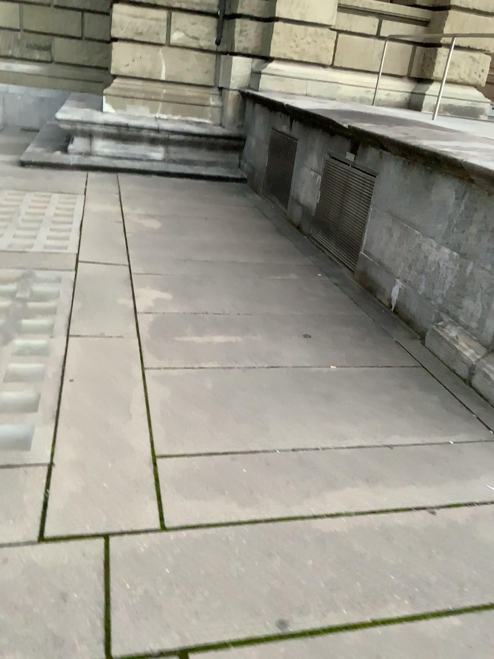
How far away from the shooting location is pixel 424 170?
375 cm

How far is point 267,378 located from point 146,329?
855 mm

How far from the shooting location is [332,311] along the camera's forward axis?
13.1 ft

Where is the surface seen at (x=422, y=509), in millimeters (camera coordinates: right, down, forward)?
(691, 736, 2143)

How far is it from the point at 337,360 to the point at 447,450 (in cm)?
89

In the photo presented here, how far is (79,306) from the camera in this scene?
11.5 ft

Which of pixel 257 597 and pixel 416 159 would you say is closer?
pixel 257 597

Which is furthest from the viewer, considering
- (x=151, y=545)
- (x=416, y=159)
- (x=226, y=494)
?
(x=416, y=159)

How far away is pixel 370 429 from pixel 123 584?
1.40 m

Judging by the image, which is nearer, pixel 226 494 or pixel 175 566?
pixel 175 566

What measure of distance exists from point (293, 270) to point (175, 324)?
1692mm

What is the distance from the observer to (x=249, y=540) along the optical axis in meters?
1.89

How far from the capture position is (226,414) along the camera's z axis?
2.60 metres

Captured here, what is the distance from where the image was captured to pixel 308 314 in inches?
153

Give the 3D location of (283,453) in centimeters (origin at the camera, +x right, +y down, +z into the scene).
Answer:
(16, 57, 238)

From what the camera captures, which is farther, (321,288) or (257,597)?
(321,288)

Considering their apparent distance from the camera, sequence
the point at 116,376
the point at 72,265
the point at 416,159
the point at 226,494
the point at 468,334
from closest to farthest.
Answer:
the point at 226,494
the point at 116,376
the point at 468,334
the point at 416,159
the point at 72,265

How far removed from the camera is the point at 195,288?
4074mm

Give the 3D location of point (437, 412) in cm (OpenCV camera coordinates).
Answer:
(100, 47, 285)

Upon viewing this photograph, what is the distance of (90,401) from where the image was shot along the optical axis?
100 inches

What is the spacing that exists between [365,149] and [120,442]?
3.36m

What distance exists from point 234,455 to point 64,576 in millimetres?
852

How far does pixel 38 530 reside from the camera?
1.82 m
